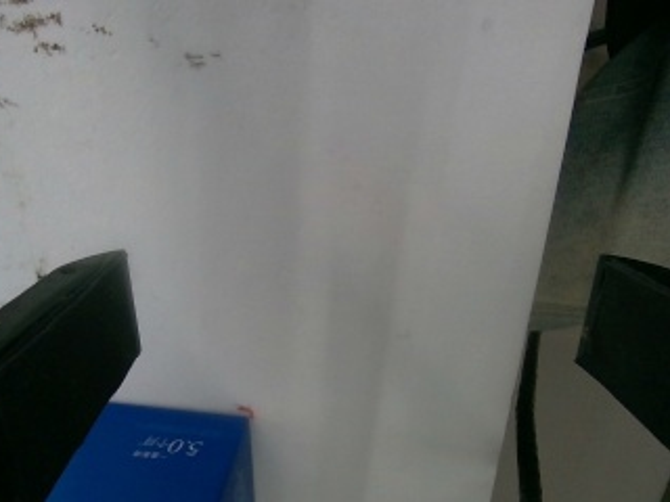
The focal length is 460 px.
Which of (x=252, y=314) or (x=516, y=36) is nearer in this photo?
(x=516, y=36)

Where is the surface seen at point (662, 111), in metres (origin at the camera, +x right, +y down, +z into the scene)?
(0.221, -0.094, 0.317)

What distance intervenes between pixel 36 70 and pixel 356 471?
0.266m

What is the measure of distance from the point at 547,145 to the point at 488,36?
5.1cm

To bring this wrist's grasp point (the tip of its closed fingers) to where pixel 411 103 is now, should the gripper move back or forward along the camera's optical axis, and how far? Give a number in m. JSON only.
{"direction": "forward", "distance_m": 0.080}

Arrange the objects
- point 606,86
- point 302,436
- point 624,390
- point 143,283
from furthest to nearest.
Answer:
point 606,86
point 302,436
point 143,283
point 624,390

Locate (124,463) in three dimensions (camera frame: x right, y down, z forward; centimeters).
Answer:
(-10.6, 10.7, 22.3)

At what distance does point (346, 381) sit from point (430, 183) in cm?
11.3

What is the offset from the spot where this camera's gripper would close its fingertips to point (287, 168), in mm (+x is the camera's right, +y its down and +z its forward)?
(-26, -45, 93)

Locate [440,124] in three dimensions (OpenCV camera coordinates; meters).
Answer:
(0.045, -0.054, 0.196)

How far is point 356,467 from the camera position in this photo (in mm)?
262

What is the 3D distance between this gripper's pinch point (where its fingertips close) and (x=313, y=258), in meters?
0.108

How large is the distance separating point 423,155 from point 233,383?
157mm

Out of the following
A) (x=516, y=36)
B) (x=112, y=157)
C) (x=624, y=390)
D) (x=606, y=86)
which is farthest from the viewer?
(x=606, y=86)

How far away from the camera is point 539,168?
199 millimetres

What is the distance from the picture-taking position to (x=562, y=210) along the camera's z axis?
324 mm

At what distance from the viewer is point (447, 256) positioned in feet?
0.708

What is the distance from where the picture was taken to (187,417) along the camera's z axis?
0.254 metres

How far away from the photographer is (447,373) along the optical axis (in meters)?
0.237

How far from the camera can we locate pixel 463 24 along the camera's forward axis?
0.183 metres

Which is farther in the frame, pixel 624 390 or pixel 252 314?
pixel 252 314

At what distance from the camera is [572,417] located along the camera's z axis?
0.996m

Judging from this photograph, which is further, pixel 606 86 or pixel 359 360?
pixel 606 86

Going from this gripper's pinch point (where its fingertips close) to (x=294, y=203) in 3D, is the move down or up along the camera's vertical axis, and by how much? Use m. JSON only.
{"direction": "up", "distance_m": 0.030}

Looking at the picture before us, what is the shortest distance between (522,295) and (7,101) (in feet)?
0.854

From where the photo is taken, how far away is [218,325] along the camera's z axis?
23.7 centimetres

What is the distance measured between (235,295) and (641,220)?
0.887 ft
